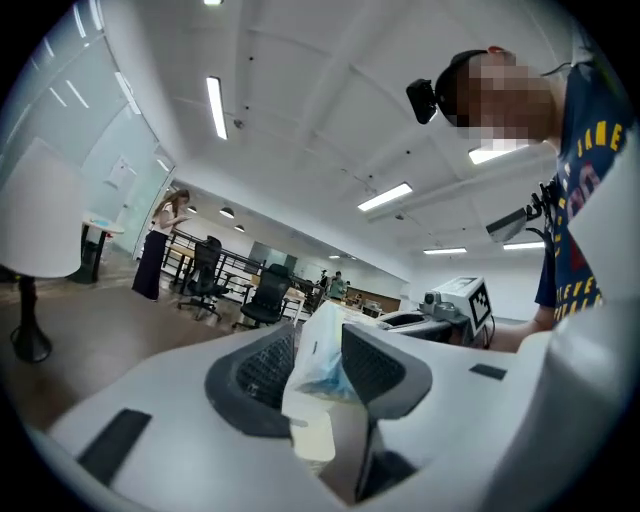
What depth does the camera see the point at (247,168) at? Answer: 3.35 meters
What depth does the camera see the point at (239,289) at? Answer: 3.09 meters
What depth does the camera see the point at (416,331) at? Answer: 0.16 meters
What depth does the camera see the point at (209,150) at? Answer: 2.93 meters
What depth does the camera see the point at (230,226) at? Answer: 5.53 meters
